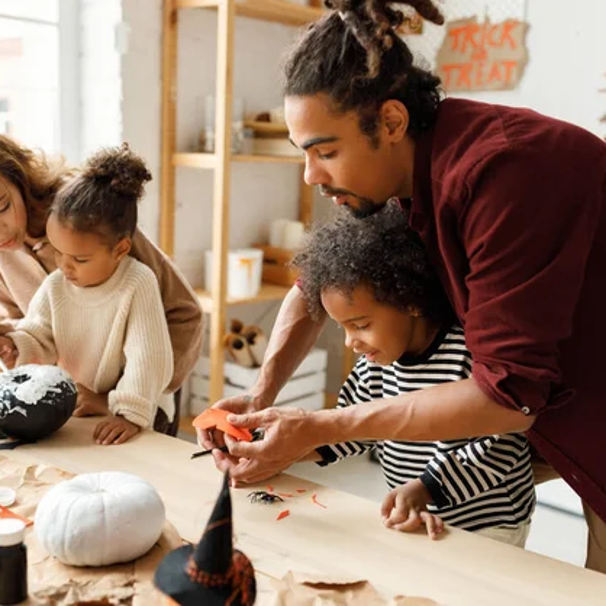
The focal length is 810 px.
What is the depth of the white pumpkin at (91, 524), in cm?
105.0
